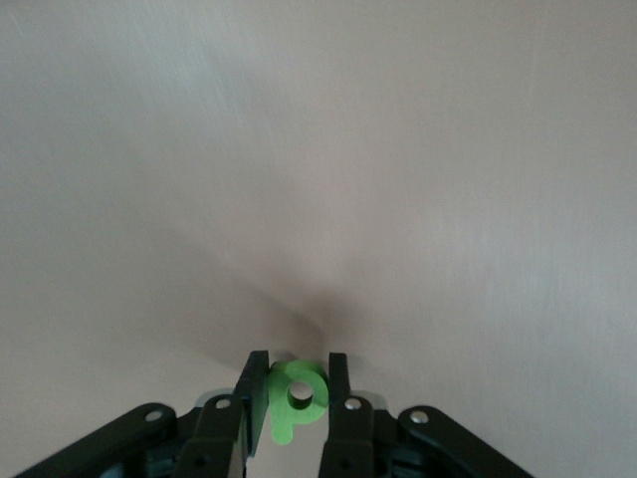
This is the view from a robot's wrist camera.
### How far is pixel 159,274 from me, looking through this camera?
About 16.8 centimetres

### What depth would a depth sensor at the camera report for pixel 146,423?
About 10.6 centimetres

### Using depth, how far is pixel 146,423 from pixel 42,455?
About 12.3 centimetres

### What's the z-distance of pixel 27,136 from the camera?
About 16.3 centimetres

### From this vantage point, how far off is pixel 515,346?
About 16.5 centimetres

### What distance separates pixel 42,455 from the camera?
About 18.1 centimetres

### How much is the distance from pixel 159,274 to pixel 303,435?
About 9.7 centimetres

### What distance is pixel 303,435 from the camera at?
About 17.4 centimetres

